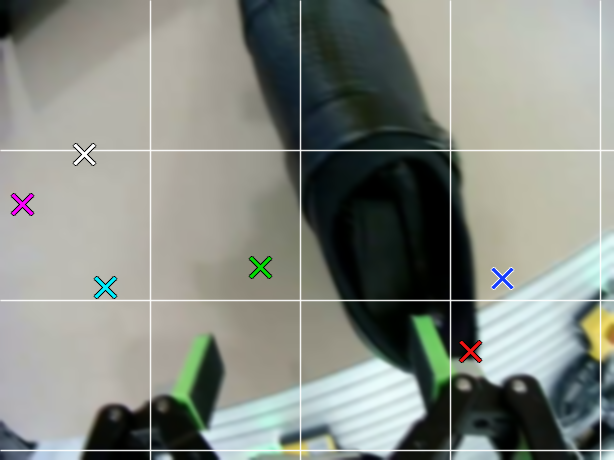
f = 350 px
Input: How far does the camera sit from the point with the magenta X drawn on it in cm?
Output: 20.8 centimeters.
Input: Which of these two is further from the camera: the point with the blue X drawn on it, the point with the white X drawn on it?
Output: Looks like the point with the blue X drawn on it.
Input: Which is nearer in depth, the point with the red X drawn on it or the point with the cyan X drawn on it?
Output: The point with the red X drawn on it.
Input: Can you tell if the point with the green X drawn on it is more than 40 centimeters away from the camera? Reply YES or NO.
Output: NO.
